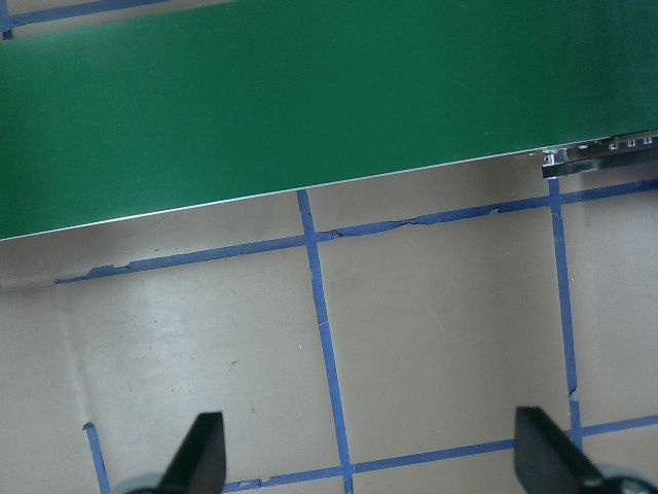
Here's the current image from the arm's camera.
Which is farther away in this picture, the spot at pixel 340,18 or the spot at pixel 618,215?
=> The spot at pixel 618,215.
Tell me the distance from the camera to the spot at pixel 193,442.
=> 12.5 cm.
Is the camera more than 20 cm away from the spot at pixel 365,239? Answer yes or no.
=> Yes.
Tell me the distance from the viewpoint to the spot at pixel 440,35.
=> 37.1 cm.
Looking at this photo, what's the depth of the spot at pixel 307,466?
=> 49.0 cm.
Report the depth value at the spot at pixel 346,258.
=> 46.4 cm.
